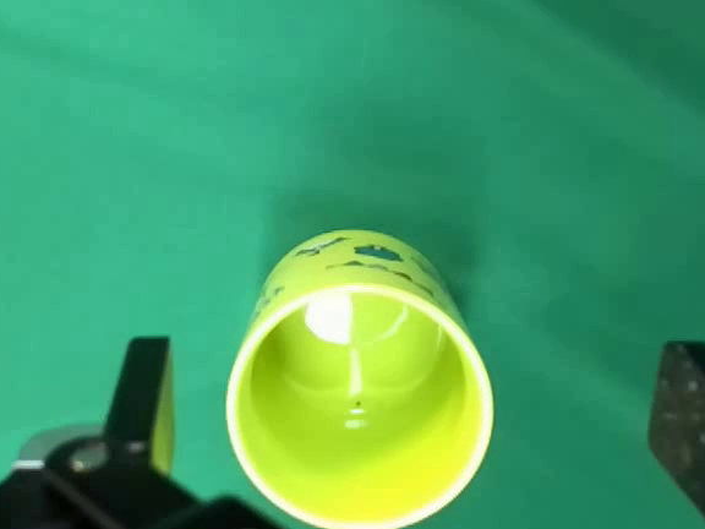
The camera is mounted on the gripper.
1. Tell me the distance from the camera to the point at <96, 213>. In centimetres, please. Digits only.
37.0
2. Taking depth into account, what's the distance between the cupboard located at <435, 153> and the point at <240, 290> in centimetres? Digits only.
no cupboard visible
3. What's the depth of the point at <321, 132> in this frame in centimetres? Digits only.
36.4
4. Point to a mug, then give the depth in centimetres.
<360, 410>, 37.1 cm
